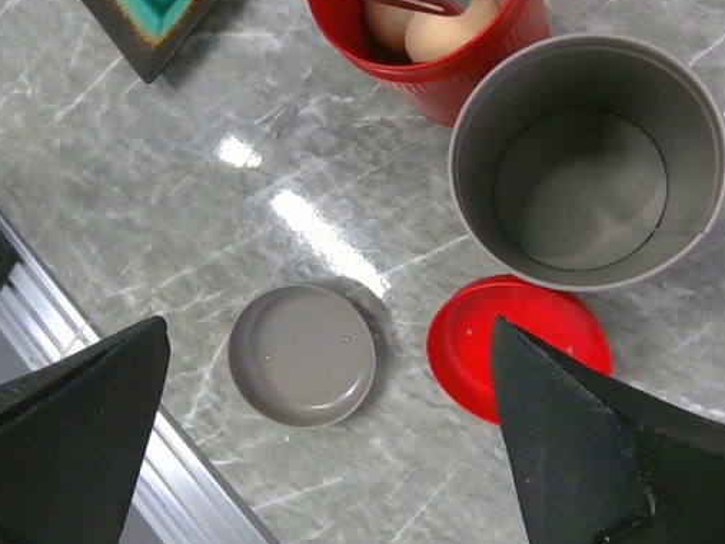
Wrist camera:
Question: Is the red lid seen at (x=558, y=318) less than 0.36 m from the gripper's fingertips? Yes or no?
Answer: yes

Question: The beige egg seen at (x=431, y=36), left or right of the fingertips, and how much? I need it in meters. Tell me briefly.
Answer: I'd say 0.046 m to the right.

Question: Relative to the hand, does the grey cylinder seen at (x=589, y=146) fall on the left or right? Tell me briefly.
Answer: Right for the grey cylinder seen at (x=589, y=146).

